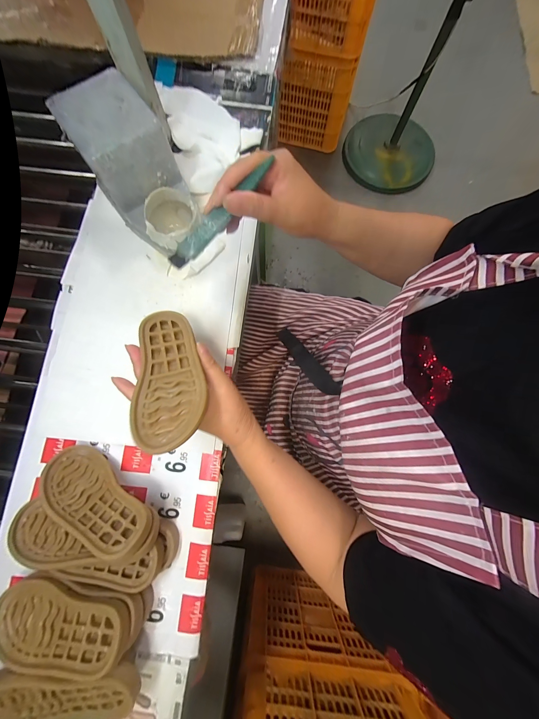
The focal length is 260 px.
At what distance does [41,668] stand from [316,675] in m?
0.665

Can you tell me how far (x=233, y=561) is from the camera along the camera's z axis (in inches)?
32.03

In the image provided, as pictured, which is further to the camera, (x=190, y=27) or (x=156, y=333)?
(x=190, y=27)

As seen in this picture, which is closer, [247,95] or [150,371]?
[150,371]

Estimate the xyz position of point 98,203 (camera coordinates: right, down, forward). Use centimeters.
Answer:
(-27.3, -24.8, 40.8)

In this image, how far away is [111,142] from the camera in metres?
0.293

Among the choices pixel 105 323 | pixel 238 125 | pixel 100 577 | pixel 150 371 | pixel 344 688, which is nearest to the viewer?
pixel 150 371

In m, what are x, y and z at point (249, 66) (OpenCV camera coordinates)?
(-0.036, -0.521, 0.454)

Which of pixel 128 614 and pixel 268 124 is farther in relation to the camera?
pixel 268 124

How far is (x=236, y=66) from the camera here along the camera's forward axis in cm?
44.9

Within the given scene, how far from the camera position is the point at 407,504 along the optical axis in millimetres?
186

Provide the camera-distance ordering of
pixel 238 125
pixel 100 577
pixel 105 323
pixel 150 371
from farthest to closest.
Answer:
1. pixel 238 125
2. pixel 105 323
3. pixel 100 577
4. pixel 150 371

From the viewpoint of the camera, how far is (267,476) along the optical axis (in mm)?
281

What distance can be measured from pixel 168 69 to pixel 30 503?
0.717 metres

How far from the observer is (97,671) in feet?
0.799

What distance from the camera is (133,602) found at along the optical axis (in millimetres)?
276

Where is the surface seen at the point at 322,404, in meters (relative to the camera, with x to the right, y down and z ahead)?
(0.070, 0.060, 0.337)

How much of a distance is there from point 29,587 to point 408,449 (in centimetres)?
43.1

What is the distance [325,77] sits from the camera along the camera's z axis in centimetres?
120.9

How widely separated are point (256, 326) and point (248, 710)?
2.638ft

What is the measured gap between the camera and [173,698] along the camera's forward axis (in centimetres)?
29.2

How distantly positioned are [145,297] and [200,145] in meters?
0.264

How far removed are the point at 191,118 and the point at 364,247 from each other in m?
0.398
